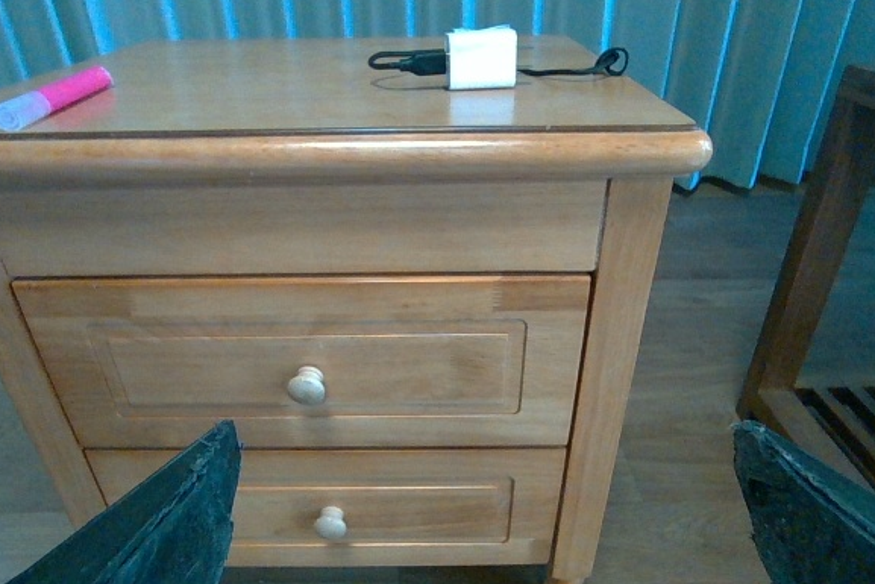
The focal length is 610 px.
### How far is the pink marker in front of your fingers, counting only the direction they point?
26.5 cm forward.

### How much more forward travel do the fingers need to be level with the honey-coloured wooden dresser?
Approx. 26.0 cm.

### In this wrist-cam shot, is the pink marker right of the fingers?
Nope

### Is the gripper to the left of the honey-coloured wooden dresser in the image?
Nope

### how much further forward from fingertips to the drawer at pixel (428,361)
Roughly 26.0 cm ahead of the tips.

